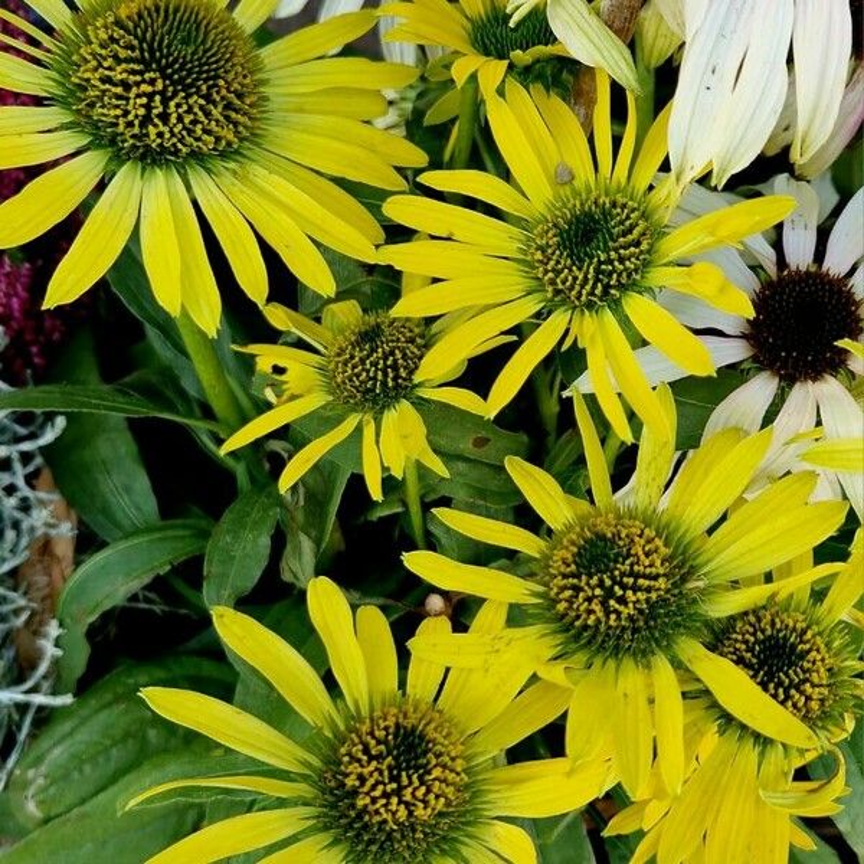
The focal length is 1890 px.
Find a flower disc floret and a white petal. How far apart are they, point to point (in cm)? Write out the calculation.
Flower disc floret: pixel (618, 586), depth ≈ 33.8 cm
White petal: pixel (671, 369), depth ≈ 35.2 cm
Offset in the image plane ≈ 4.1 cm
Depth offset = 35.2 − 33.8 = 1.4 cm
Total distance = √(offset in the image plane² + depth offset²) = √(4.1² + 1.4²) = 4.3 cm
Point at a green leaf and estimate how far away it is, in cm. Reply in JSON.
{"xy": [100, 460], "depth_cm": 41.5}
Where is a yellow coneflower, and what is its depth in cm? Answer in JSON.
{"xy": [376, 750], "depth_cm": 35.1}
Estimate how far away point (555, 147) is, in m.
0.36
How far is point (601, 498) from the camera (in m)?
0.35
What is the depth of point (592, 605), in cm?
33.8
